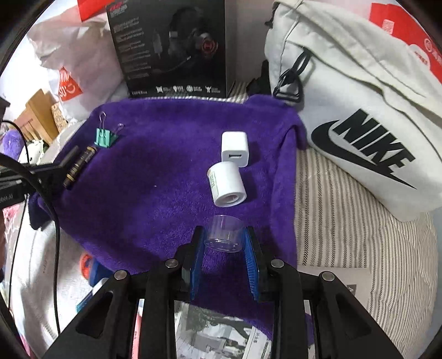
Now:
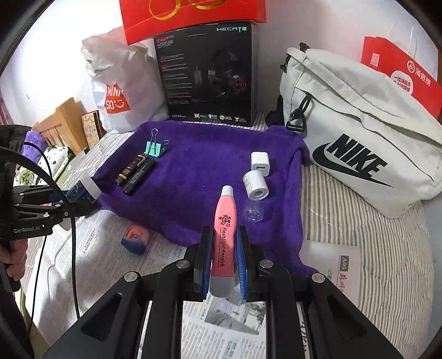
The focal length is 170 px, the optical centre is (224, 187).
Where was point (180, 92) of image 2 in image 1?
[138, 64]
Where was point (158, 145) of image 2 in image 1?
[107, 132]
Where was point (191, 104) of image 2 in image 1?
[152, 77]
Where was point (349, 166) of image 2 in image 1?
[364, 155]
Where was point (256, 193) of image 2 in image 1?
[228, 198]
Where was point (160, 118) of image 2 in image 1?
[119, 98]
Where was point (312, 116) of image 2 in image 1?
[312, 81]
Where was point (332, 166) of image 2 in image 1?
[339, 154]
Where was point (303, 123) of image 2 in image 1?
[298, 90]
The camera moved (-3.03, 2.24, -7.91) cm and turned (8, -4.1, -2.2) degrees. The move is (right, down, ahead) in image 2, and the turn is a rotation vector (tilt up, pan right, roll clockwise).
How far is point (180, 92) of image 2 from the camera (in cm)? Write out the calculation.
Match in image 1: (138, 64)
Lens distortion: too large to triangulate
Depth by eye ≈ 33.7 cm
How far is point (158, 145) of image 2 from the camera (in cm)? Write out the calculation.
Match in image 1: (107, 132)
Lens distortion: too large to triangulate
Depth by eye ≈ 30.2 cm
